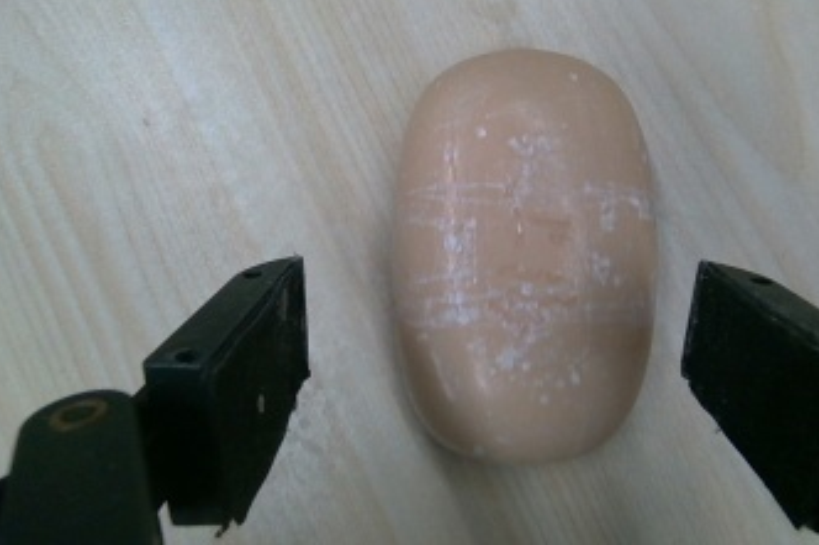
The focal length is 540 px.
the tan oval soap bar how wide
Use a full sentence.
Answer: To grasp the tan oval soap bar, the gripper must open about 2.2 inches.
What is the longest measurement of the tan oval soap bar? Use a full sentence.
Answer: The longest side of the tan oval soap bar is approximately 3.6 inches.
